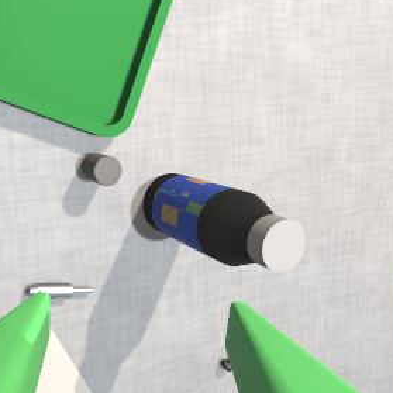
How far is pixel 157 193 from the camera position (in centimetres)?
36.2

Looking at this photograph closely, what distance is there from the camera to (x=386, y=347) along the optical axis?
559 millimetres

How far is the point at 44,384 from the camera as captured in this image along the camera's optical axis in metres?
0.35

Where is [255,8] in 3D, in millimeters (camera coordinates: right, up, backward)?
(44, 146, -400)

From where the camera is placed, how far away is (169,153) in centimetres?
38.1

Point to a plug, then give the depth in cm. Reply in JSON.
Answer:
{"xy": [56, 289], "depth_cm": 34.0}

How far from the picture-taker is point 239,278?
43.9cm

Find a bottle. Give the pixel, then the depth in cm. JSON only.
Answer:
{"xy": [223, 223], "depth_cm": 29.7}

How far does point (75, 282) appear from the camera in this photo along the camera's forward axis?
357 millimetres

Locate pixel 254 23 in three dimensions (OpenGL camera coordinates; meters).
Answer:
(0.043, 0.135, -0.401)

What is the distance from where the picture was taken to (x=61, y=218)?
0.34 m

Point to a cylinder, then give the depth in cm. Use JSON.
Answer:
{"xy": [100, 168], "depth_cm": 32.4}

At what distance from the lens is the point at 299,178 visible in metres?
0.45
